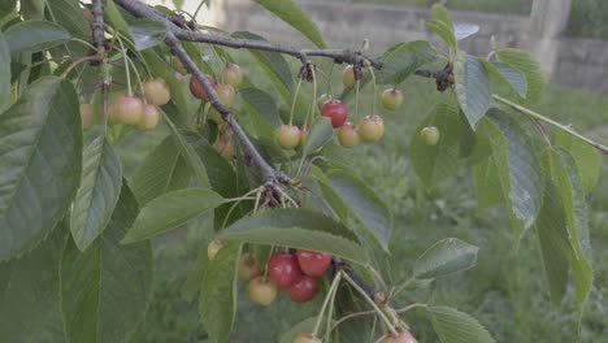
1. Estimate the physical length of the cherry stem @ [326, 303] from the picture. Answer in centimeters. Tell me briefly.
I'd put the cherry stem @ [326, 303] at 3.8 centimetres.
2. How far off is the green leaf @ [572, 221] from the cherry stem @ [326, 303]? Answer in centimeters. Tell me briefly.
About 19.2 centimetres.
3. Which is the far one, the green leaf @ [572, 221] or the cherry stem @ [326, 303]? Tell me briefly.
The green leaf is farther.
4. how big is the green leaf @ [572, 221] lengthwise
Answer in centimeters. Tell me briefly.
It comes to about 11.0 centimetres.
